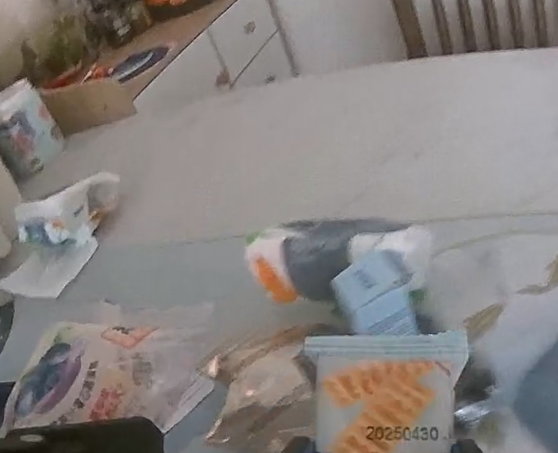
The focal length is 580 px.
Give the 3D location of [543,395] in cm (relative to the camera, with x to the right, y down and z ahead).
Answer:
(14.4, 9.1, 29.0)

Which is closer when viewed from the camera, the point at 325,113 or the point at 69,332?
the point at 69,332

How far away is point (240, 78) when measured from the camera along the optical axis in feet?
3.889

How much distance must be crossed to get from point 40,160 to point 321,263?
64.8cm

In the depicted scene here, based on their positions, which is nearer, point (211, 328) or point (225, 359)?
point (225, 359)

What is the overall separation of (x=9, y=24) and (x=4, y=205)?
500mm

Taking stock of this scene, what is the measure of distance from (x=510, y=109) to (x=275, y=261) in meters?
0.304

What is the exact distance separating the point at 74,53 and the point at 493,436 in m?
1.048

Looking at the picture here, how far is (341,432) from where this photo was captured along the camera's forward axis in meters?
0.139

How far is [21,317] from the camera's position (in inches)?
21.77

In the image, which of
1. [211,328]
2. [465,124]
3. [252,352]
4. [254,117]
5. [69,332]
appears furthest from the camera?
[254,117]

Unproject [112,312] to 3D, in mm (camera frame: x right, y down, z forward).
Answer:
(-146, 71, 495)

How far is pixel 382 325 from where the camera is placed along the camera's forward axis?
1.000 feet

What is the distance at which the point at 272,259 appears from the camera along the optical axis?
36.6cm

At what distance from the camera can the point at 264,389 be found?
0.314m

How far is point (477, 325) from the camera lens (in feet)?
1.133

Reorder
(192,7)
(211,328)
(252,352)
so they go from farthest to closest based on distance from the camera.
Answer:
(192,7), (211,328), (252,352)

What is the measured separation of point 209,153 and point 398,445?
555 mm

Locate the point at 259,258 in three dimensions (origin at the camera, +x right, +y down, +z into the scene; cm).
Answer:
(-1.3, 2.0, 37.3)

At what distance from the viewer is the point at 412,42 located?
48.51 inches

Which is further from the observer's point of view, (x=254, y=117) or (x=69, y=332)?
(x=254, y=117)

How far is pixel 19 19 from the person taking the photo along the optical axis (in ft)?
3.271

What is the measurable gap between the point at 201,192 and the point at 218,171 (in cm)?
3.3
